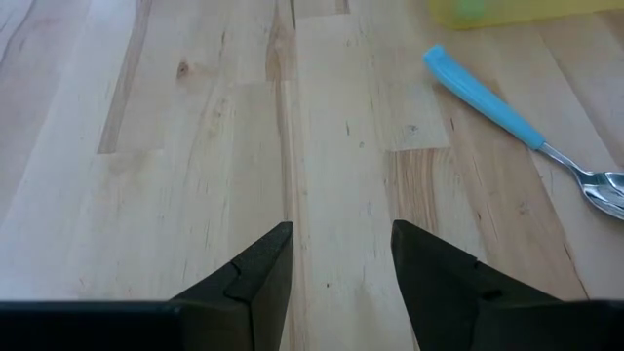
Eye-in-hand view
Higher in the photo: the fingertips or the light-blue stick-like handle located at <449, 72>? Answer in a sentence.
The light-blue stick-like handle located at <449, 72> is higher in the photo.
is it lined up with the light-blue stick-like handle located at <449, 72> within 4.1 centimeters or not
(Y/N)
N.
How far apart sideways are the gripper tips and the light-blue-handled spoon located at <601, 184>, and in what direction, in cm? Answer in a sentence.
Measured left/right from the fingertips, the light-blue-handled spoon located at <601, 184> sits 13.8 centimeters right.
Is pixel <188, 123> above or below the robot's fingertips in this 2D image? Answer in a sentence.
In the 2D image, pixel <188, 123> is above the robot's fingertips.
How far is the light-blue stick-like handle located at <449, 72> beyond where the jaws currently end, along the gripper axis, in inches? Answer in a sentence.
Measured along the approach axis, the fingertips are short of the light-blue stick-like handle located at <449, 72> by 4.4 inches.
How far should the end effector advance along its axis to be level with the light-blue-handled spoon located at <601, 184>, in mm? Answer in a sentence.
The approach depth from the fingertips to the light-blue-handled spoon located at <601, 184> is about 55 millimeters.
